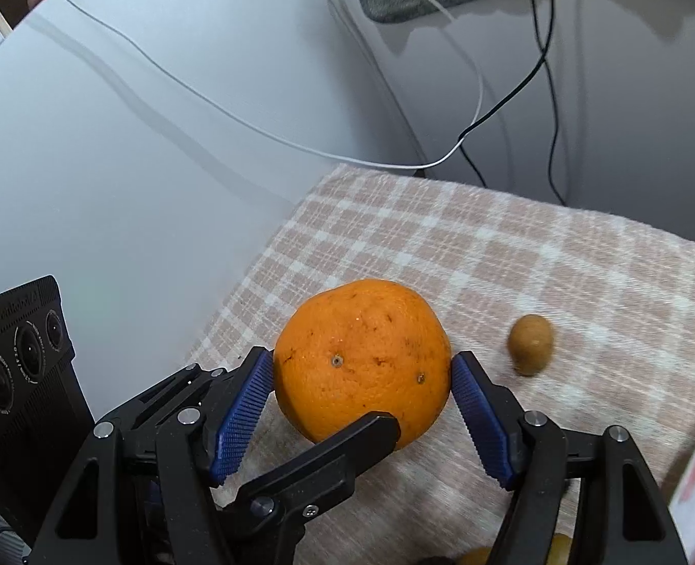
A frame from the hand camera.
Which is more close to camera, point [342, 96] or the orange located at [361, 359]?
1. point [342, 96]
2. the orange located at [361, 359]
2

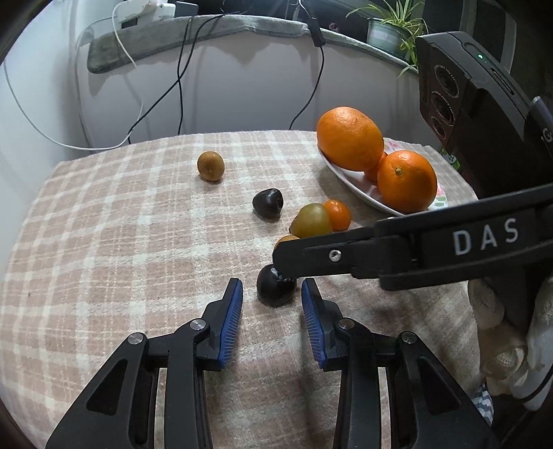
Which is more close to camera, the small dark round fruit located at [275, 287] or point [207, 256]?
1. the small dark round fruit located at [275, 287]
2. point [207, 256]
1

